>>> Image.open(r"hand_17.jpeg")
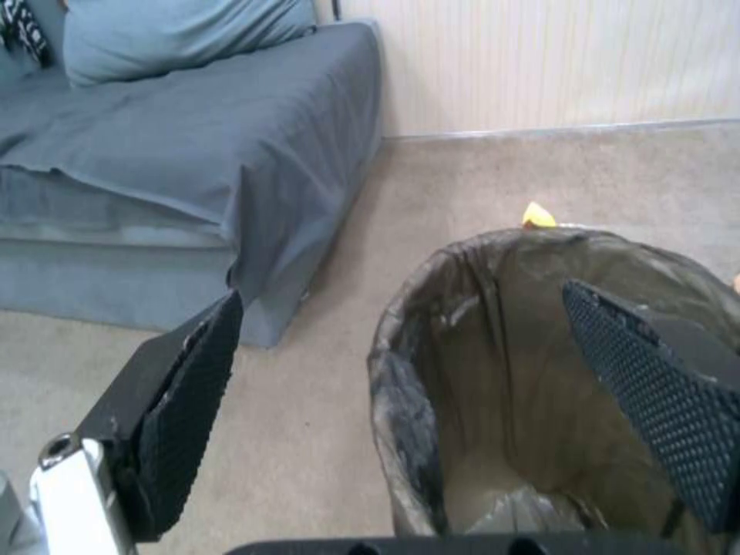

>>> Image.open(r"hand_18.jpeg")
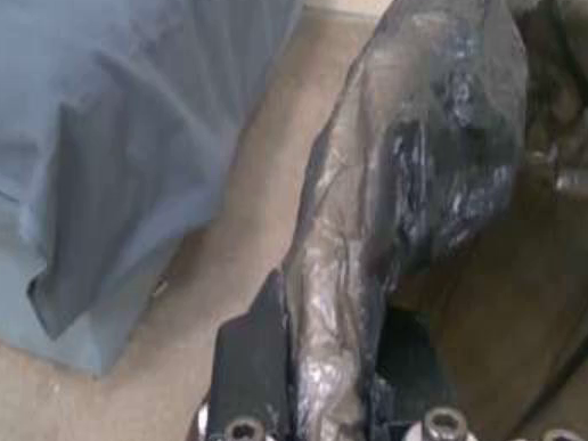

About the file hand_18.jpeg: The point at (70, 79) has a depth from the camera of 16.9 inches.
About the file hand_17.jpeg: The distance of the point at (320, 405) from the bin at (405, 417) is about 15.6 inches.
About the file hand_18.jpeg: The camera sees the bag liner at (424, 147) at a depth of 5.1 inches.
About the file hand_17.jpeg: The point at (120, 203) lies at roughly 22.3 inches from the camera.
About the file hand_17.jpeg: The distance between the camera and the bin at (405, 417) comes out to 8.8 inches.
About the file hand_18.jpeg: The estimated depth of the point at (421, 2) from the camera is 5.9 inches.
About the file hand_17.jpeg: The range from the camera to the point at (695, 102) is 39.6 inches.
